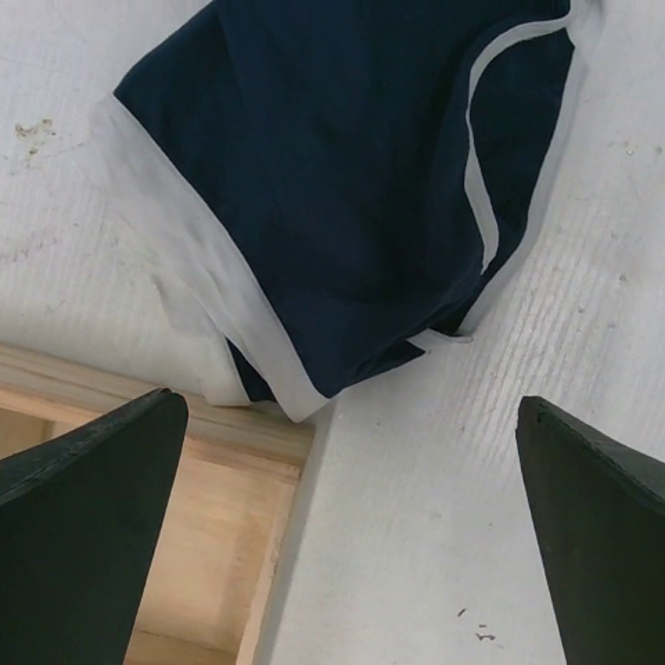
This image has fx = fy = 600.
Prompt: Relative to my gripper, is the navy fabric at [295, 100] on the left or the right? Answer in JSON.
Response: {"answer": "left"}

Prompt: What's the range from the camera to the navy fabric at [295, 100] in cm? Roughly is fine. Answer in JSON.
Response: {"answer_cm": 22}

